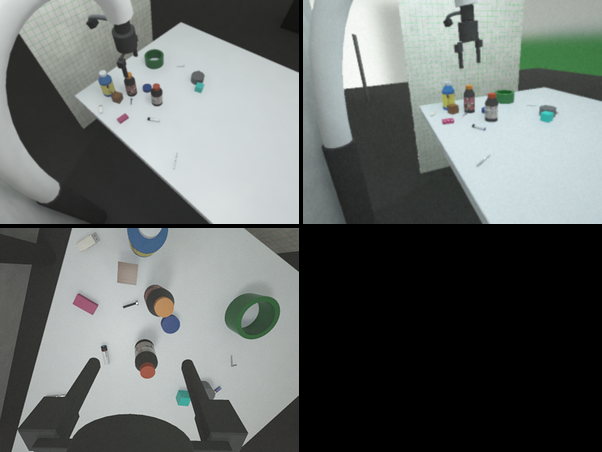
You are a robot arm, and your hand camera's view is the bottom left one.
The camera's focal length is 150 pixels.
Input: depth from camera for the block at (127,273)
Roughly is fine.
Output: It's about 11 in away.
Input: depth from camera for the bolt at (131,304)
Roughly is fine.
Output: It's about 13 in away.
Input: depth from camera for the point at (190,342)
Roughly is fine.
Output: It's about 16 in away.
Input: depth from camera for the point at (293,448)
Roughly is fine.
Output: It's about 72 in away.
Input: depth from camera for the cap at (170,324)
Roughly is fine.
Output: It's about 14 in away.
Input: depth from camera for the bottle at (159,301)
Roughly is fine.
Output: It's about 9 in away.
